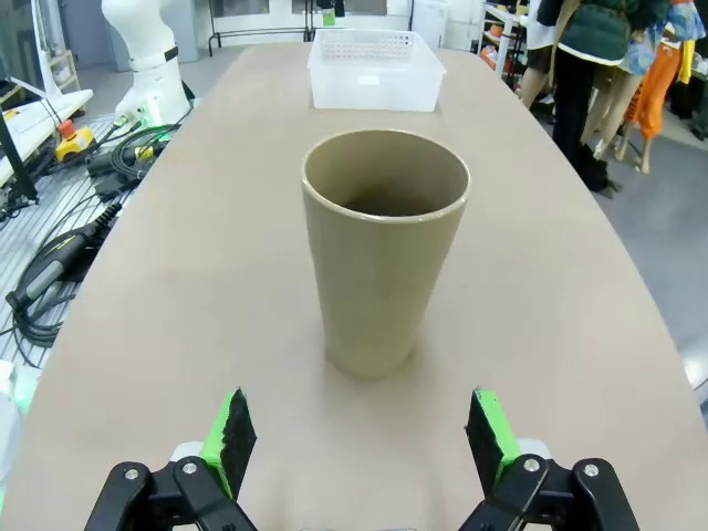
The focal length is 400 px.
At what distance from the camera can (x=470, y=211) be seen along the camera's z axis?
0.428 metres

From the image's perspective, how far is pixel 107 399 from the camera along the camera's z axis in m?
0.262

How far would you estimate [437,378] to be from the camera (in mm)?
291

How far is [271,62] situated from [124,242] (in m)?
0.583

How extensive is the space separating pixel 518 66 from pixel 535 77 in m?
0.607

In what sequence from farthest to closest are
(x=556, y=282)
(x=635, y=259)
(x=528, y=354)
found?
(x=635, y=259) → (x=556, y=282) → (x=528, y=354)

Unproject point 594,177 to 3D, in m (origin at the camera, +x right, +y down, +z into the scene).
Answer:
(1.339, -0.587, 1.952)

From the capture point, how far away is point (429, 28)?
3161 millimetres

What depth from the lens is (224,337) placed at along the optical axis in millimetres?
308

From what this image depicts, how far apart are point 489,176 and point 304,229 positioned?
0.249 meters

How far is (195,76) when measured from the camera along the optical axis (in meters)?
2.876

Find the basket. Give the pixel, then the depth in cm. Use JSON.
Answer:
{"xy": [376, 83], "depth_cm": 57.4}

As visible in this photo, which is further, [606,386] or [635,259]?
[635,259]

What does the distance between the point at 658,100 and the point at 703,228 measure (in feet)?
2.874

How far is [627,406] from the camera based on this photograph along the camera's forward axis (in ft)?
0.887

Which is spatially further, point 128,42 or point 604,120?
point 604,120

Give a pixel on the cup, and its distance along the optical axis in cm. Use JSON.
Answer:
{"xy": [382, 267], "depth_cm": 18.8}

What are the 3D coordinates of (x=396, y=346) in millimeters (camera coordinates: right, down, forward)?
(26, 42, 258)

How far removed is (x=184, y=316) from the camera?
320 mm
